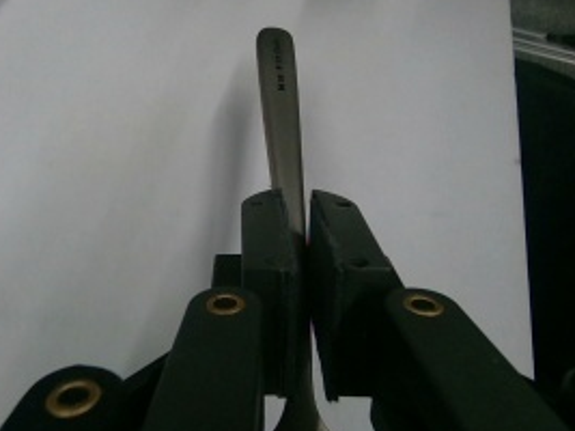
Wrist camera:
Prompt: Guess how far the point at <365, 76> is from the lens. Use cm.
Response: Depth: 20.5 cm.

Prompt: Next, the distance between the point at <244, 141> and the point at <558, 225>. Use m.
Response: About 0.201 m apart.

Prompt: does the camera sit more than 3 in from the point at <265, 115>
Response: Yes

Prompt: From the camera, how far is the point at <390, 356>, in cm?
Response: Close to 7.1 cm.

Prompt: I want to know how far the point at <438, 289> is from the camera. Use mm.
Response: Approximately 159 mm.

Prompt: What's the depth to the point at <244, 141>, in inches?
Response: About 7.1 in.

